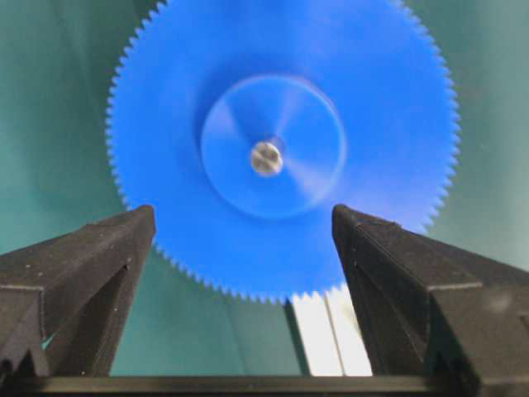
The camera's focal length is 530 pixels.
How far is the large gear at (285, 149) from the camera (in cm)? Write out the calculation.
True span ≈ 15.4 cm
Opposite edges: (109, 149), (456, 149)
Span in pixels = 456 - 109 = 347 px
Distance = focal length * true span / span in pixels = 530 * 15.4 / 347 = 23.5 cm
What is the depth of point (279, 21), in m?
0.21
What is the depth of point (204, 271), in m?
0.26
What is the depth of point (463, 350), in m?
0.09
